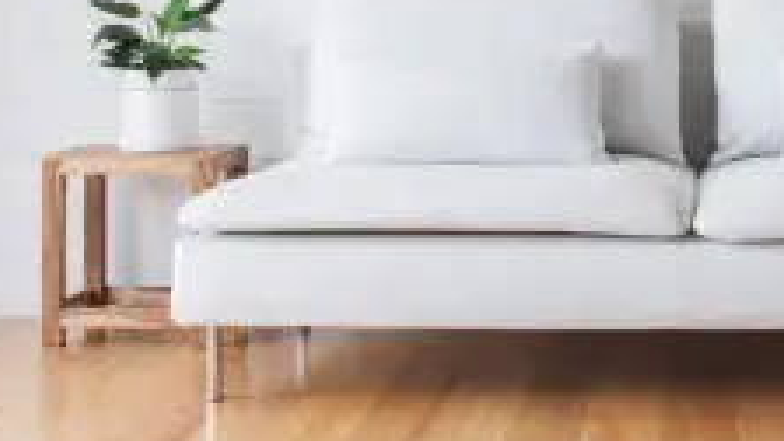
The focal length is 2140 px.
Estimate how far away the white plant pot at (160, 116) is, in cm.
476.2
